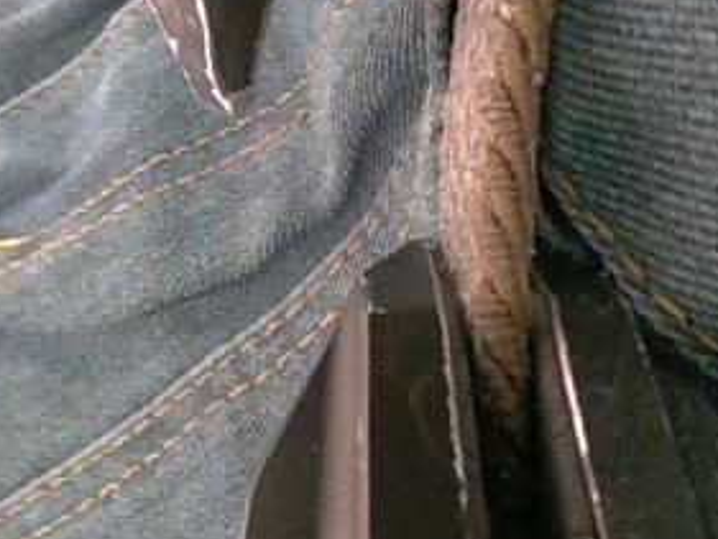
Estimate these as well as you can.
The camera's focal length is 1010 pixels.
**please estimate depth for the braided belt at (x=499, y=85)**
approximately 0.079 metres

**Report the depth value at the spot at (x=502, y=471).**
approximately 0.076 metres

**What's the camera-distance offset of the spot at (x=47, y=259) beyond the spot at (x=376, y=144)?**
approximately 0.029 metres

